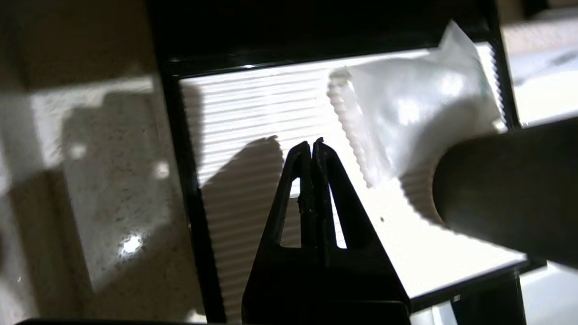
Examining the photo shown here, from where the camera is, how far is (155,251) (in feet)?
0.675

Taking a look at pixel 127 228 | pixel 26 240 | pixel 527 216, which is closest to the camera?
pixel 527 216

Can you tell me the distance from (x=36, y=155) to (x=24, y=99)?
36 millimetres

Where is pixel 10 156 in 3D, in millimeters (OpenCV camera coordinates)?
(-148, -3, 162)

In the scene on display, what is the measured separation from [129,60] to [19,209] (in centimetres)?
11.1

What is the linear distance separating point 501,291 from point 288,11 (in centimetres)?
25.0

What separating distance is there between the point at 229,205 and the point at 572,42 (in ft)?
1.439

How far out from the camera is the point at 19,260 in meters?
0.153

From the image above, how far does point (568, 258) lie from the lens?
0.122 meters

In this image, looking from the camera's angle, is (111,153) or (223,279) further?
(111,153)

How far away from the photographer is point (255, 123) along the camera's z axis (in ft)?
0.532

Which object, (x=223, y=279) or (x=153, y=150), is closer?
(x=223, y=279)

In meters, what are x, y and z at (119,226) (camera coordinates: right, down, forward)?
(-0.112, 0.042, 0.201)

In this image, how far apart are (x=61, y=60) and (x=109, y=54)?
1.15 inches

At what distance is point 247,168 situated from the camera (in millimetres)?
160

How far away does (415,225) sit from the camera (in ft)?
0.590

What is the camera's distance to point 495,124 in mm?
192

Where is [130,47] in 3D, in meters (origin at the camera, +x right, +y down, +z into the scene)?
(-0.108, -0.078, 0.209)

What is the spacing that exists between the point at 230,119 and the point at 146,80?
91mm

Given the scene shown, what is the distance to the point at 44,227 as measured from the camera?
177 millimetres

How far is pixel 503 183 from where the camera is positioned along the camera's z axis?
0.453 ft

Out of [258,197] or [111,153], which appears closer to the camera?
[258,197]

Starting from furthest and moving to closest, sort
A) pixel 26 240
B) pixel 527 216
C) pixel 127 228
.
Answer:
pixel 127 228, pixel 26 240, pixel 527 216
